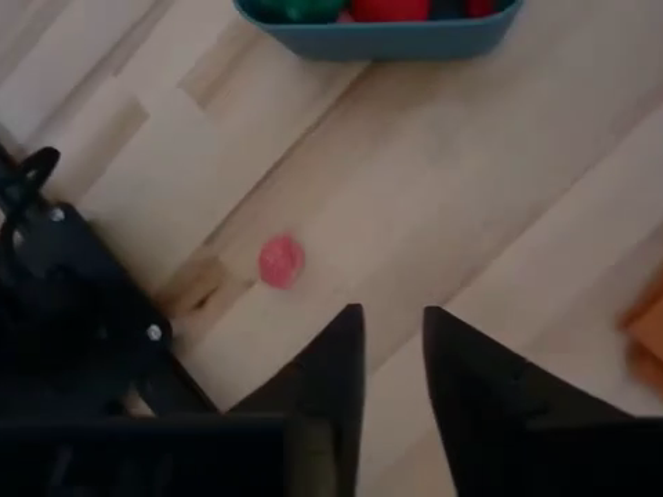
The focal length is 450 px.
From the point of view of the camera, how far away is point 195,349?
0.998 feet

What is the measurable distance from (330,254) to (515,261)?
11.1 cm

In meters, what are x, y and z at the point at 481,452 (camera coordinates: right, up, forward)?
(0.023, -0.032, 0.068)

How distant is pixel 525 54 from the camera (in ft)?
0.847

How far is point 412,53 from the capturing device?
0.831ft

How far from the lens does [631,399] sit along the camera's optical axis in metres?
0.239

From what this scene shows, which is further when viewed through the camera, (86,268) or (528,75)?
(86,268)

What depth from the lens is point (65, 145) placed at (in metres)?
0.335

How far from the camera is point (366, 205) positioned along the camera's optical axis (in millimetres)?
279

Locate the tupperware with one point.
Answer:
(377, 21)

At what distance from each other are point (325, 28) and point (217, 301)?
181 mm

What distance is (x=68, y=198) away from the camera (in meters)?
0.333

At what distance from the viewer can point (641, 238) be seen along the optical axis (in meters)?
0.240

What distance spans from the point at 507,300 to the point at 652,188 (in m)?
0.101

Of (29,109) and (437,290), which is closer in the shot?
(437,290)

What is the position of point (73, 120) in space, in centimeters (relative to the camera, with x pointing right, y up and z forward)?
(-18.8, 9.3, 33.4)

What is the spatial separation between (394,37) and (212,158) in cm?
14.6

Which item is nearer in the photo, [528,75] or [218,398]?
[528,75]
